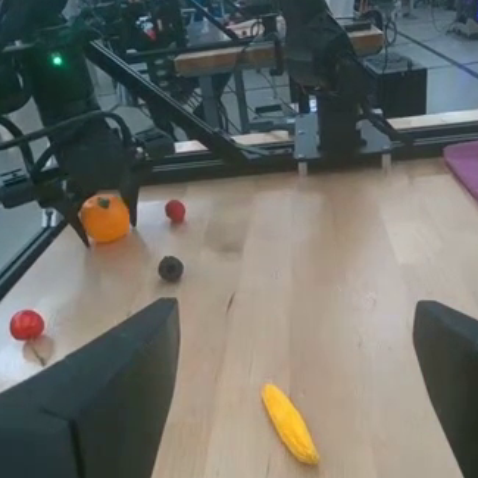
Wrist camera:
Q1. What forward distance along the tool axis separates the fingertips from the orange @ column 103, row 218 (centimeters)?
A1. 39.6cm

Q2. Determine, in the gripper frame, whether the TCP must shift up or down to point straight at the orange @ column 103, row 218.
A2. Down

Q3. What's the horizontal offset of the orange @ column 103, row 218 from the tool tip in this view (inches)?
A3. Left: 7.0in

